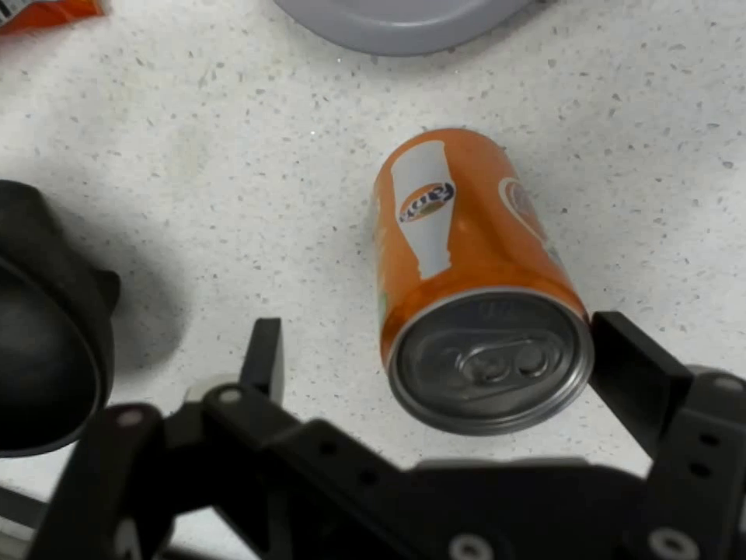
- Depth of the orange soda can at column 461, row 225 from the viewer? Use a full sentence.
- The z-distance from the camera to the orange soda can at column 461, row 225 is 158 millimeters.
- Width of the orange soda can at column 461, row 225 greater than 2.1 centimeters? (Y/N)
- Y
